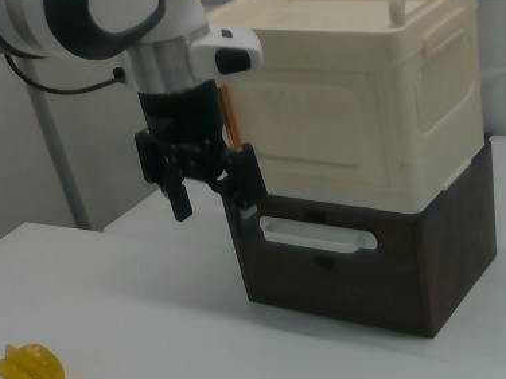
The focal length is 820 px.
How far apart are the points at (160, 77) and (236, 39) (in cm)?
7.9
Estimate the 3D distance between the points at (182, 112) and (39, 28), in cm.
15.9
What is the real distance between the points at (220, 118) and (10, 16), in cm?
21.3
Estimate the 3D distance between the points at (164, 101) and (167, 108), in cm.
0.7
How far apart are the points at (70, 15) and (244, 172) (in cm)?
22.4
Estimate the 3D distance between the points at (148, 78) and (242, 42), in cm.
9.3
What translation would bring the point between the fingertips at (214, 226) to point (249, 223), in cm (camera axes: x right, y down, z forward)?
4.4, 0.1, -3.9
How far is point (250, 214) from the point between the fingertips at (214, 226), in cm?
6.2
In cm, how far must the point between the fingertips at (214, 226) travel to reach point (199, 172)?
8.3
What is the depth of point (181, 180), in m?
0.891
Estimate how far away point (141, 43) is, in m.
0.729
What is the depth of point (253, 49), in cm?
76.1
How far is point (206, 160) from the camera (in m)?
0.818
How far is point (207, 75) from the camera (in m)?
0.761
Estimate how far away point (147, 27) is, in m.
0.691
